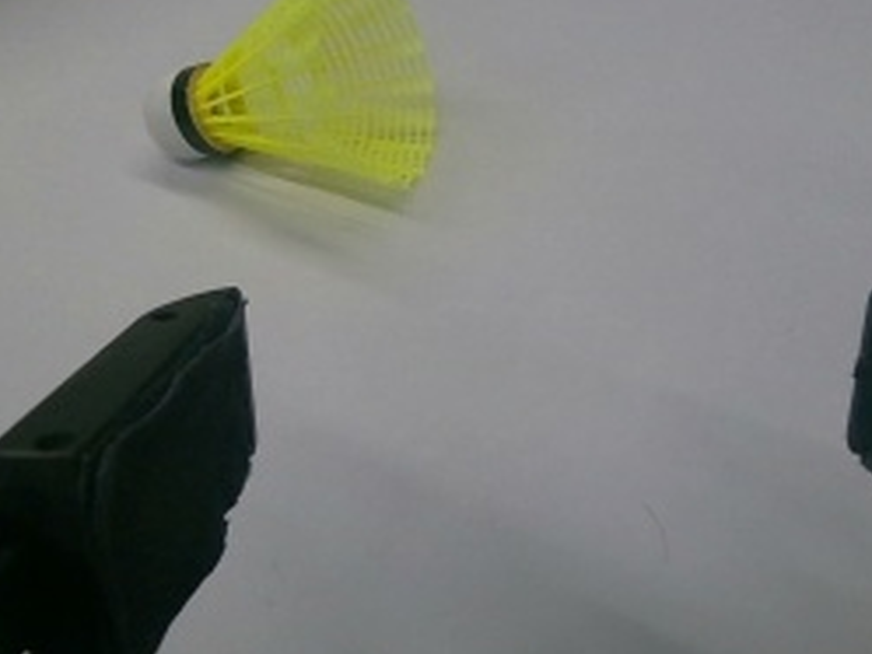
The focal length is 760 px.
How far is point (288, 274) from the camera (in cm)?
19.2
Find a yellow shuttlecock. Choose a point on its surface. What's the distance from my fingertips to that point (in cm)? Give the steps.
Where the fingertips would meet: pixel (546, 320), depth ≈ 11.2 cm
Yellow shuttlecock: pixel (313, 96), depth ≈ 20.1 cm
Forward = object depth - fingertip depth = 20.1 - 11.2 = 8.9 cm
Right of the fingertips ≈ -5.4 cm
Down from the fingertips ≈ -5.4 cm
Total distance = √(forward² + right² + down²) = √(8.9² + (-5.4)² + (-5.4)²) = 11.7 cm
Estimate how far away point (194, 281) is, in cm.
19.2
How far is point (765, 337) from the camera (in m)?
0.17
